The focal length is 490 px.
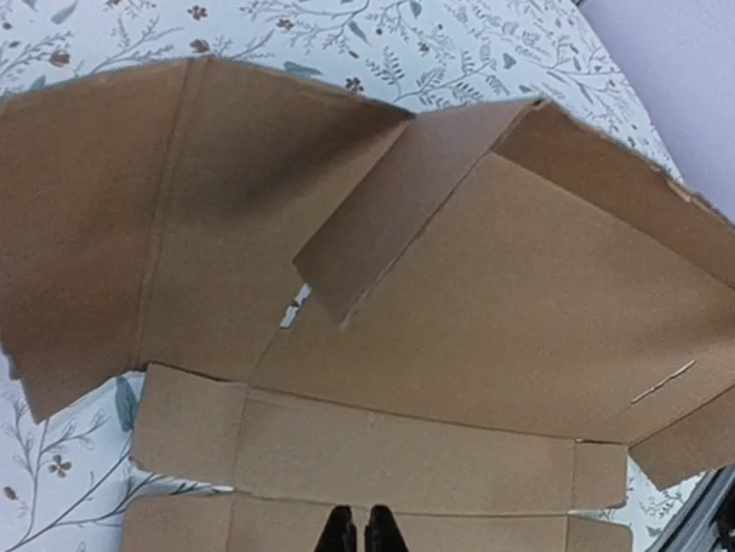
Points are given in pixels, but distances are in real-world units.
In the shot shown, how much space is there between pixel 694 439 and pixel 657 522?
11.2 centimetres

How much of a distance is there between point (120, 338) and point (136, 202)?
9.2 centimetres

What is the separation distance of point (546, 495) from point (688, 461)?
0.13 metres

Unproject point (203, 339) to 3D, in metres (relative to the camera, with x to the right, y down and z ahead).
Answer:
(-0.077, 0.030, 0.219)

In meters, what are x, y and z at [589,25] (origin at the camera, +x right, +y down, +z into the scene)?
(0.386, -0.433, 0.708)

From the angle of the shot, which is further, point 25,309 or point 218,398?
point 218,398

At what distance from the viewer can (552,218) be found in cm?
16.4

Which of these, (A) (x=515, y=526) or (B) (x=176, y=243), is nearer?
(B) (x=176, y=243)

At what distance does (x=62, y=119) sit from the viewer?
0.09 metres

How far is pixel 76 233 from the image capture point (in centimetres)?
12.8

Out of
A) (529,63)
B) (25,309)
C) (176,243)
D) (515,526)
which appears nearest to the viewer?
(25,309)

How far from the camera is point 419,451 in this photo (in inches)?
11.30

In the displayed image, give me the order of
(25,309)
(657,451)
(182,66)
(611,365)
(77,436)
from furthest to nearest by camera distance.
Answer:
1. (657,451)
2. (611,365)
3. (77,436)
4. (25,309)
5. (182,66)

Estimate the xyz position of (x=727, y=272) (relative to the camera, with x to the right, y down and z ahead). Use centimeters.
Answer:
(15.8, -0.2, 17.5)

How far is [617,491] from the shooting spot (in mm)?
341

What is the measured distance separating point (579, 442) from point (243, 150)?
331 millimetres

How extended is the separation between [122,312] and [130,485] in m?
0.10

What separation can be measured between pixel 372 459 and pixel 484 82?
0.37 metres

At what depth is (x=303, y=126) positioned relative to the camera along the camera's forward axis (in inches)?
5.20

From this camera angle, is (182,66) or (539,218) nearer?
(182,66)

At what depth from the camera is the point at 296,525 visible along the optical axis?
24.3cm

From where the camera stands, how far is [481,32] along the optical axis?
0.49 metres

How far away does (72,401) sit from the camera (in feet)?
0.70
